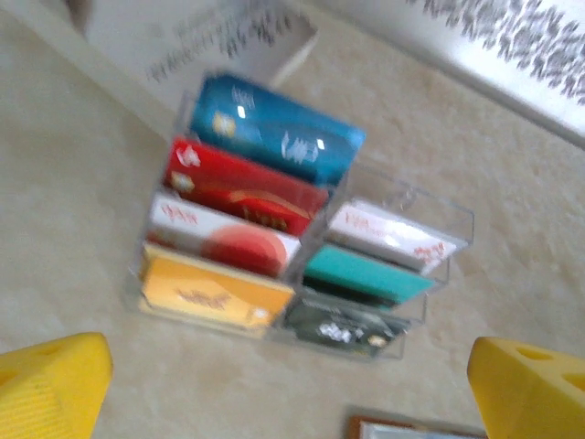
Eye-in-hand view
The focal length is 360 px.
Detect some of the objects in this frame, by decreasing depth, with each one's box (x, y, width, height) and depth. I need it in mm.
1. silver patterned tray: [313, 0, 272, 149]; 448 mm
2. clear plastic card holder: [327, 162, 147, 94]; 344 mm
3. clear plastic card holder: [282, 230, 169, 97]; 319 mm
4. white box: [0, 0, 315, 138]; 246 mm
5. clear plastic card holder: [270, 287, 140, 75]; 244 mm
6. teal card: [304, 245, 131, 59]; 228 mm
7. clear plastic card holder: [127, 241, 167, 97]; 219 mm
8. red card: [165, 137, 163, 99]; 196 mm

